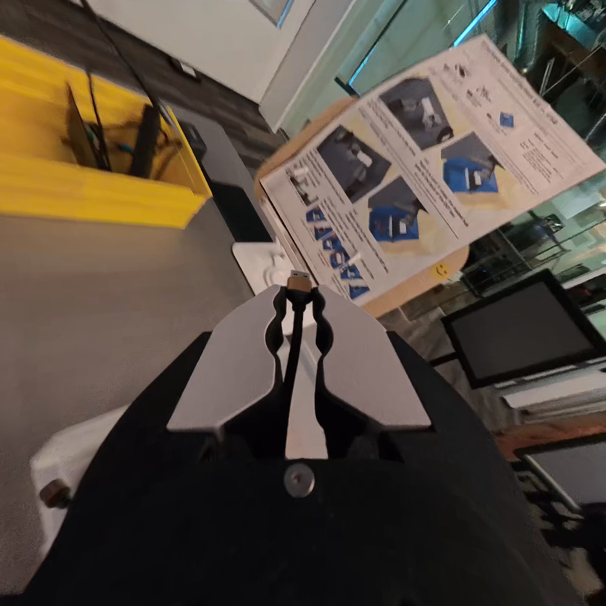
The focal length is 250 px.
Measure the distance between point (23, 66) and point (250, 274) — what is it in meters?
0.420

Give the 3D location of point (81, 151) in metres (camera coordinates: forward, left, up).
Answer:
(0.380, 0.331, 0.226)

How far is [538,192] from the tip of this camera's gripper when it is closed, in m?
0.406

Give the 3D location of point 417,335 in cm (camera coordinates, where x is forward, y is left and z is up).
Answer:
(274.3, -123.4, -34.6)

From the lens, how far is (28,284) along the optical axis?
29.6 centimetres

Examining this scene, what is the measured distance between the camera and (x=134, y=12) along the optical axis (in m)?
1.975

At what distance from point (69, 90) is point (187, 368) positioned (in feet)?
1.783

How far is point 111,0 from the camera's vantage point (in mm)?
1868

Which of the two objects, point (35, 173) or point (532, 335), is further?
point (532, 335)

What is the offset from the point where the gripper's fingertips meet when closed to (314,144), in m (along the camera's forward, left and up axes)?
(0.281, -0.021, 0.260)

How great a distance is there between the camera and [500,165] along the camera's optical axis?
356mm

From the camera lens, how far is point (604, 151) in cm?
401.4

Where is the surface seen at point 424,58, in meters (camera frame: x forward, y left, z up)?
(3.949, -1.880, 3.792)

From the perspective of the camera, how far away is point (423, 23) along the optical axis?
11.268 ft

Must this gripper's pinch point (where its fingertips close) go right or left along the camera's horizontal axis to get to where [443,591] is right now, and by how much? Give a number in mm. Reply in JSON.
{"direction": "right", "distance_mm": 22}

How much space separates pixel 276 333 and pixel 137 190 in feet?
1.253

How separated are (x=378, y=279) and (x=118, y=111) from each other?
52.2 cm

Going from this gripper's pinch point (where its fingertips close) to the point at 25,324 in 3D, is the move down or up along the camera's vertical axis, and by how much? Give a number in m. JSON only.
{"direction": "down", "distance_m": 0.030}

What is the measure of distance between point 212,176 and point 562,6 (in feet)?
14.852

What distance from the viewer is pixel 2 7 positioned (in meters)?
1.423

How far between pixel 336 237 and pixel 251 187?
1.388 ft

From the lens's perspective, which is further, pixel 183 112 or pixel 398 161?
pixel 183 112

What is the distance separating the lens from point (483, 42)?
1.321 ft

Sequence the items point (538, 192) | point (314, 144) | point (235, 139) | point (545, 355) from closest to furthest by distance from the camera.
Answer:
point (538, 192) < point (314, 144) < point (545, 355) < point (235, 139)

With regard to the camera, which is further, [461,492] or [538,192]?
[538,192]

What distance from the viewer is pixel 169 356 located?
0.354 m

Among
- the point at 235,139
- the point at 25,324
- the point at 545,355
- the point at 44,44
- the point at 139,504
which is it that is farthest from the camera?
the point at 235,139
